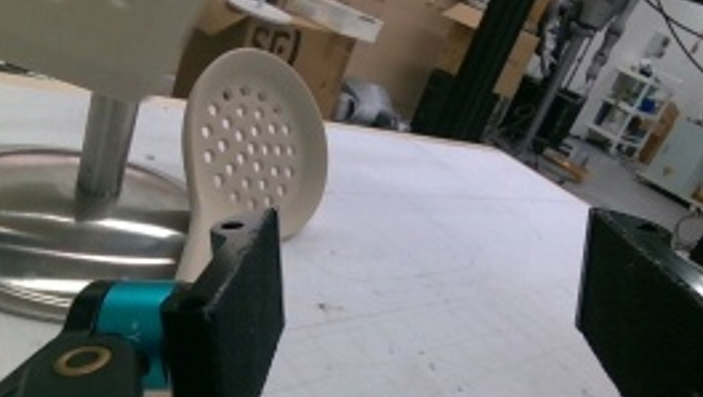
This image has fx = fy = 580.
Prompt: Find the distance between the spot at pixel (430, 342) and the spot at pixel (33, 313). Measure in meters. Round it. Just the number.
Response: 0.17

Prompt: How far does the camera sit from the spot at pixel (105, 211) in meters? Round it. Just the number.
Response: 0.26

Prompt: What's nearer the camera in this picture, the spot at pixel (430, 342) or the spot at pixel (49, 110)?
Response: spot at pixel (430, 342)

Prompt: What is the distance between the spot at pixel (334, 163) and the spot at pixel (105, 211), measured point to point in meters? Round it. Just the number.
Response: 0.23

Prompt: whats closer to the camera the spot at pixel (246, 35) or the spot at pixel (419, 321)
Response: spot at pixel (419, 321)

Prompt: please estimate depth for the spot at pixel (334, 163)
Measure in meters. Round it. Just the number.
Response: 0.47

